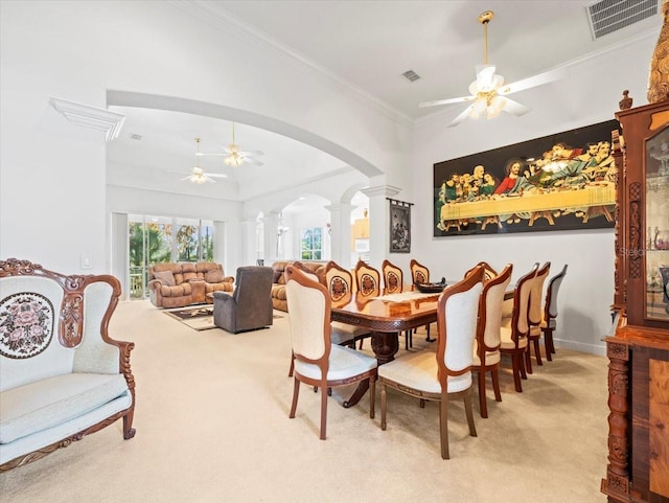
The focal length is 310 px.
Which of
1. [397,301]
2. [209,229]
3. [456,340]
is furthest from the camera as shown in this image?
[209,229]

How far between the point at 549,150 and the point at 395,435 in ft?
13.0

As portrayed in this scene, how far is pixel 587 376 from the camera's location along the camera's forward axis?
9.69ft

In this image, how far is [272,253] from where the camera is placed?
9250mm

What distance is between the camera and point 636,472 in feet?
4.13

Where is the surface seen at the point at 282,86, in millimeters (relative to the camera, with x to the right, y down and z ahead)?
(-591, -1887, 3520)

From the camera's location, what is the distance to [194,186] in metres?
8.97

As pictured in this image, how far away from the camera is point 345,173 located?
6.72m

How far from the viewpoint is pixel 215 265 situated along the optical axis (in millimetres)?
8281

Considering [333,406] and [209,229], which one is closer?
[333,406]

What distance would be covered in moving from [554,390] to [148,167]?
9359 millimetres

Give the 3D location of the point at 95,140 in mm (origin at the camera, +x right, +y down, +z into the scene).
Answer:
(-1861, -863, 2400)

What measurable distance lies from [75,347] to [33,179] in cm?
121

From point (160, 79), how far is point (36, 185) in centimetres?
128

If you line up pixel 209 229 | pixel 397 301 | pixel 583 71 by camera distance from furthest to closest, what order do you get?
pixel 209 229 > pixel 583 71 > pixel 397 301

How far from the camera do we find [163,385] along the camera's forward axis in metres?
2.80

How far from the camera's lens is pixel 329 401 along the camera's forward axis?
251 cm

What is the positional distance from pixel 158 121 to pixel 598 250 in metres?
7.15

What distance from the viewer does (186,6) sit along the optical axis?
9.25 feet

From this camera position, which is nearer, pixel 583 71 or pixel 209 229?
pixel 583 71

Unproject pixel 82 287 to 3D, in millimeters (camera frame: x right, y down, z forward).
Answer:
(-1727, 243, 2107)

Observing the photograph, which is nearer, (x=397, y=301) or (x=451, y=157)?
(x=397, y=301)

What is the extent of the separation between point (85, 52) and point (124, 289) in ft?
23.3
